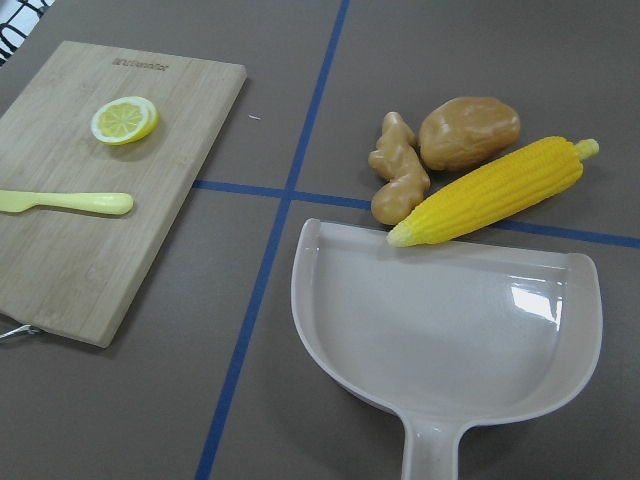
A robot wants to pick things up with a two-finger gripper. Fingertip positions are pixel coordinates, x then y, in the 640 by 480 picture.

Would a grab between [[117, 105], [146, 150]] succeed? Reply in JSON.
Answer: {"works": true}

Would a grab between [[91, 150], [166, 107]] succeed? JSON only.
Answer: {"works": true}

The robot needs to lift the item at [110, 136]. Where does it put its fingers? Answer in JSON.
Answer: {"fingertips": [[89, 147], [168, 109]]}

